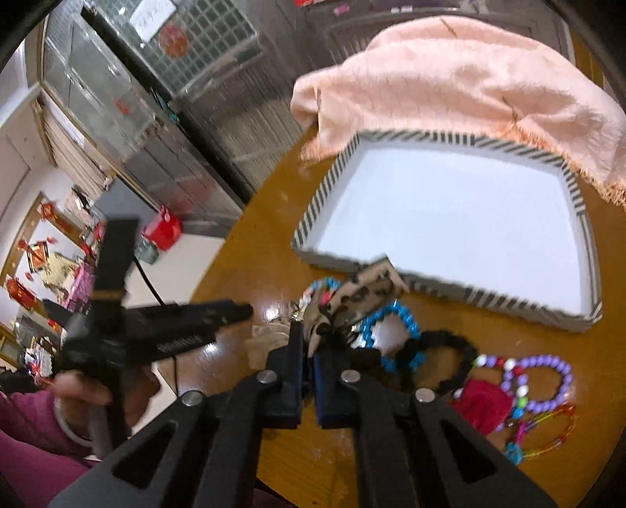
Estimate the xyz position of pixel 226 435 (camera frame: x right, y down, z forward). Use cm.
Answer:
(-2.1, 4.7, 5.2)

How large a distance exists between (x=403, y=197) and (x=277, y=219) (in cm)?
18.3

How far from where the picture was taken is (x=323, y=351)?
0.102 metres

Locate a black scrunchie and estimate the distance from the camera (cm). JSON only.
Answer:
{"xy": [442, 364], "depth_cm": 16.3}

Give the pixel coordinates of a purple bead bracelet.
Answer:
(544, 383)

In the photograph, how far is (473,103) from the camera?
0.795 ft

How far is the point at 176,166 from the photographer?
140.6cm

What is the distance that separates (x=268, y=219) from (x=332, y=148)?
169 millimetres

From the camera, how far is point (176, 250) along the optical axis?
2.246m

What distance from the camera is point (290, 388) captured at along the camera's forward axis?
0.080 metres

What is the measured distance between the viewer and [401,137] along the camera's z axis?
293 mm

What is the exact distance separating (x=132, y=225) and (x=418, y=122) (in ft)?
1.439

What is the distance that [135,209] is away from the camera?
90.48 inches

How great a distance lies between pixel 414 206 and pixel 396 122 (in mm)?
220

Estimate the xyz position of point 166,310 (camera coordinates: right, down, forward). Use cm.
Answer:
(-13.5, 4.3, 20.7)

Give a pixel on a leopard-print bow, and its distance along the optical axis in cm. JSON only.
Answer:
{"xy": [364, 299], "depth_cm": 12.0}

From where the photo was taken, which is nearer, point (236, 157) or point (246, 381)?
point (246, 381)

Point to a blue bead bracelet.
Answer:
[395, 336]

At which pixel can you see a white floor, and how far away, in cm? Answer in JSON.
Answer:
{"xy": [195, 260], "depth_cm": 194.8}

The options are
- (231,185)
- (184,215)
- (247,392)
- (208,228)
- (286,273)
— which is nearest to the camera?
(247,392)

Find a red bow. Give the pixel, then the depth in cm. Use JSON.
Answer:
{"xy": [485, 405], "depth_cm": 11.0}

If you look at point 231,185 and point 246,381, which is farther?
point 231,185

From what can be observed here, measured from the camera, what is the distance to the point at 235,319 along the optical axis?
8.37 inches
